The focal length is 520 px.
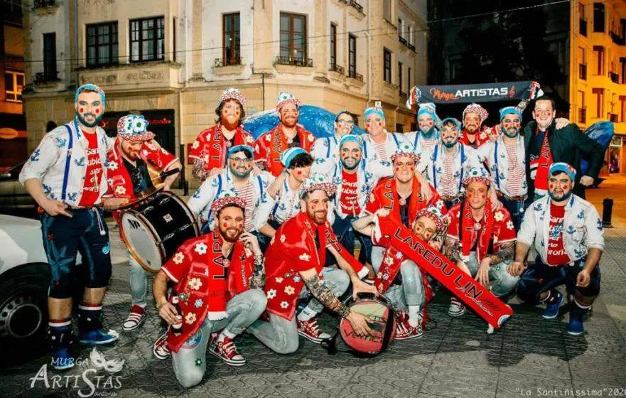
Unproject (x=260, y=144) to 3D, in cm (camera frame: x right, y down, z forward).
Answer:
(-64, -66, 638)

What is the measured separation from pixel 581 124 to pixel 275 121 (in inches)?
1372

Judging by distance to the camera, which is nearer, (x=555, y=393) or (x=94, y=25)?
(x=555, y=393)

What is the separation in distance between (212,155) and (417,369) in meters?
3.16

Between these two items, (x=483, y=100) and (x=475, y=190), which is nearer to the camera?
(x=475, y=190)

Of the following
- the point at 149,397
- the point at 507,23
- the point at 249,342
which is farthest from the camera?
the point at 507,23

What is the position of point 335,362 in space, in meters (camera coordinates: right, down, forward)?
(0.19, 1.34, 4.28)

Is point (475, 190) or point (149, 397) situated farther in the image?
point (475, 190)

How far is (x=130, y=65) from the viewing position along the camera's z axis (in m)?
21.5

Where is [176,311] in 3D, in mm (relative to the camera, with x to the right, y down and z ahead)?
(-957, 790, 3682)

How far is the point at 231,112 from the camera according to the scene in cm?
582

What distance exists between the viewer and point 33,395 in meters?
3.64

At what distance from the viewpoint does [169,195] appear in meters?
4.71

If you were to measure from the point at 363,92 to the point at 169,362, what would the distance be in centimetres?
2132

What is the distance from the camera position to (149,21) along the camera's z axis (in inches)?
838

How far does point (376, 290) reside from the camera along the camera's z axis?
4352 mm

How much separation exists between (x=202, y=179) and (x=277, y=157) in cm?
103

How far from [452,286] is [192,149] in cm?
314

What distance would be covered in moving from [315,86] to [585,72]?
2612cm

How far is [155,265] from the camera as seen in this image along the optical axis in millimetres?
4527

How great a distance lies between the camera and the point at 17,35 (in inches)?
1157

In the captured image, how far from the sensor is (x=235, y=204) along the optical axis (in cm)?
397

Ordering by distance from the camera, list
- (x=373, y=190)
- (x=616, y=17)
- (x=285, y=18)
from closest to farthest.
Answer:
(x=373, y=190) < (x=285, y=18) < (x=616, y=17)
